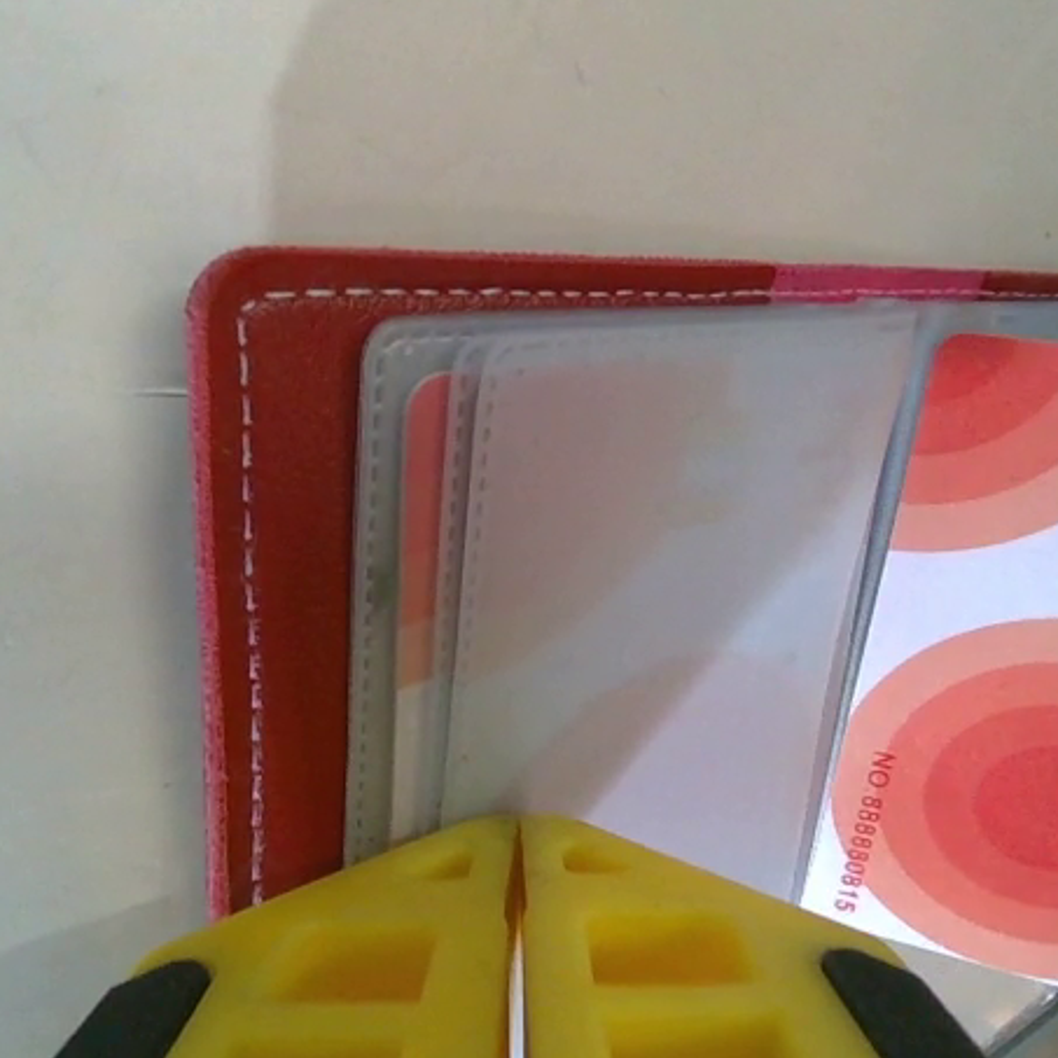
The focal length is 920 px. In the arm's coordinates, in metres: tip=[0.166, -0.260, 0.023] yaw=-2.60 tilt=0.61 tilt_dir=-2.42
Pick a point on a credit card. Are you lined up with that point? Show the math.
Credit card: pixel (1056, 662)
Going straight down, the gripper lands at: (470, 820)
Offset right in the image ≈ 0.069 m
Offset up in the image ≈ 0.008 m
Image right, in the arm's axes = (cos(yaw), sin(yaw)) = (cos(-2.60), sin(-2.60)) = (-0.857, -0.516)
Image up, in the arm's axes = (-sin(yaw), cos(yaw)) = (0.516, -0.857)
Move = offset right × image right + offset up × image up = 0.069 × (-0.857, -0.516) + 0.008 × (0.516, -0.857) = (-0.055, -0.042) m
Goal = tip + move = (0.166, -0.260) + (-0.055, -0.042) = (0.111, -0.302) m
Length of the move = √((-0.055)² + (-0.042)²) = 0.069 m
Lined up (within 0.02 m)? 0.069 ≥ 0.02, so no
